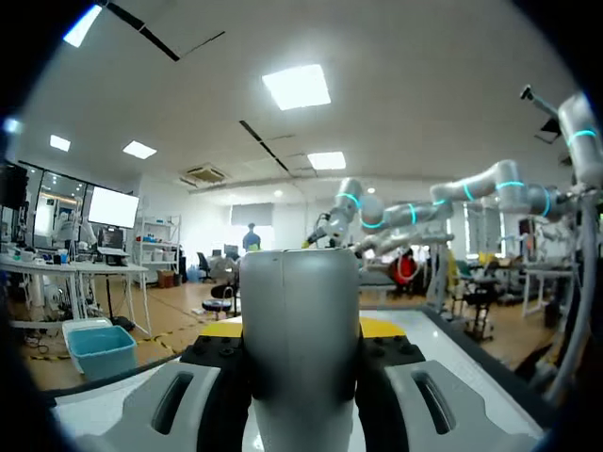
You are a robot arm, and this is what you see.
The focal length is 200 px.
The Euclidean distance from the probe near <300, 358> to the spot at pixel <154, 290> measures 4.35 meters.
Depth-wise, of the probe near <300, 358> and the spot at pixel <268, 119>, the nearer is the probe near <300, 358>.
The z-distance from the camera to the spot at pixel <168, 231> is 4.15 meters.
